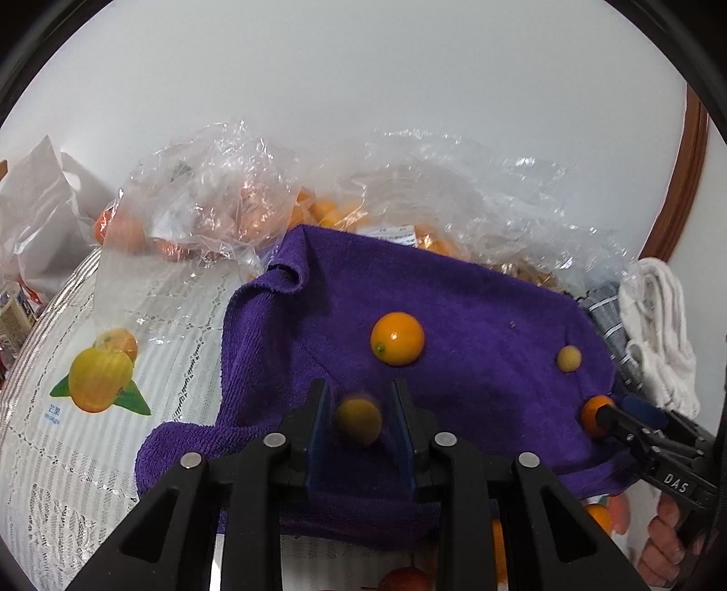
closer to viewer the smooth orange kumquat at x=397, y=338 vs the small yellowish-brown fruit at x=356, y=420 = small yellowish-brown fruit
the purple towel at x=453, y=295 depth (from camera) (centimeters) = 25
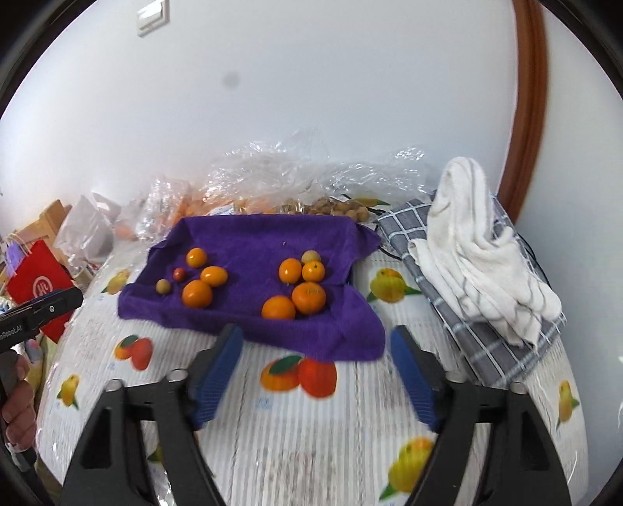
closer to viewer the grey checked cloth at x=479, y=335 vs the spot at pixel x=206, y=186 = grey checked cloth at x=479, y=335
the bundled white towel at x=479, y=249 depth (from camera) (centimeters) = 24
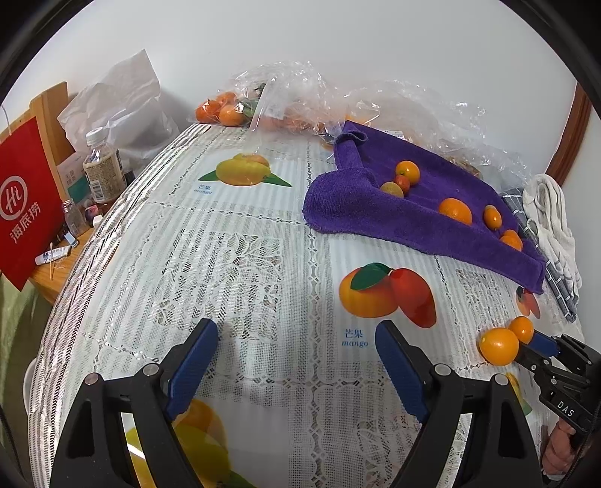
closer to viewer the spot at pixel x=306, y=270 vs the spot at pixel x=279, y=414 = spot at pixel x=279, y=414
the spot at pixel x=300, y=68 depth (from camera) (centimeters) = 26
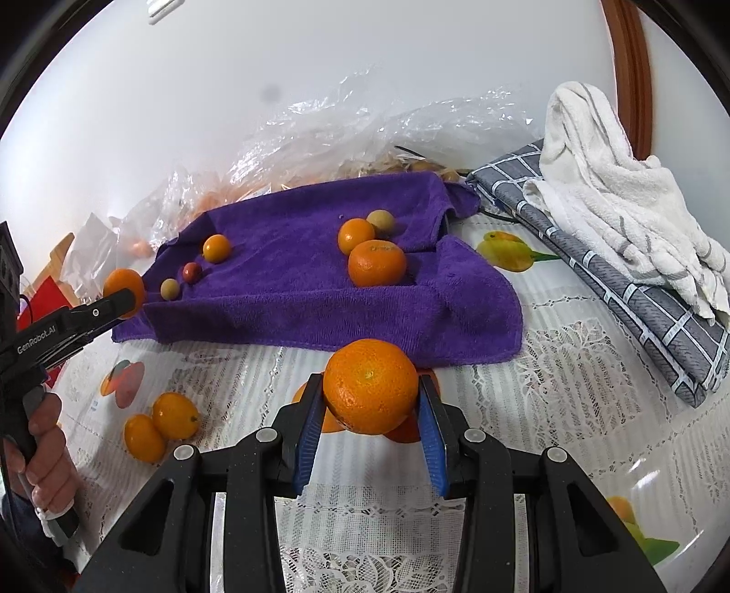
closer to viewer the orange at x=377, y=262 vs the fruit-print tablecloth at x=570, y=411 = fruit-print tablecloth
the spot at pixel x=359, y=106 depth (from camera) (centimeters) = 30
